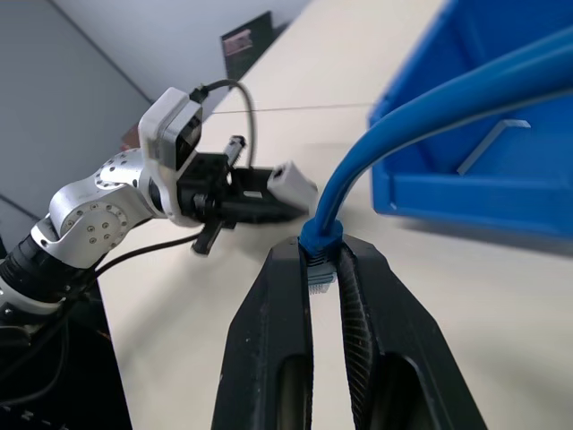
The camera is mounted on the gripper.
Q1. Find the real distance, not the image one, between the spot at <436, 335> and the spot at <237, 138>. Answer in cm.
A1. approximately 27 cm

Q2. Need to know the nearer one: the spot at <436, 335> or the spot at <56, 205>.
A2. the spot at <436, 335>

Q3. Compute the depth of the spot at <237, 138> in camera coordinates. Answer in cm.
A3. approximately 31 cm

